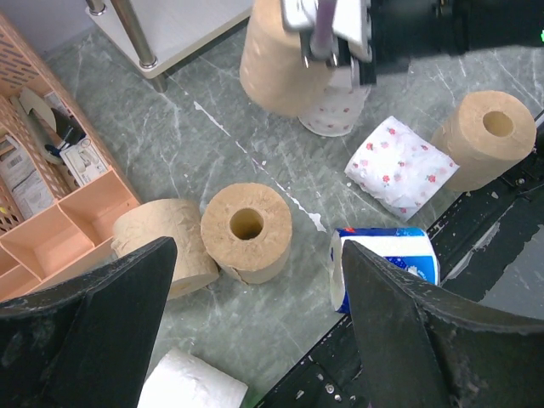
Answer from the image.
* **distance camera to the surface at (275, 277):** 49 cm
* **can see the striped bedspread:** N
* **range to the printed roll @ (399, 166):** 44 cm
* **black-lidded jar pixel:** black-lidded jar not found
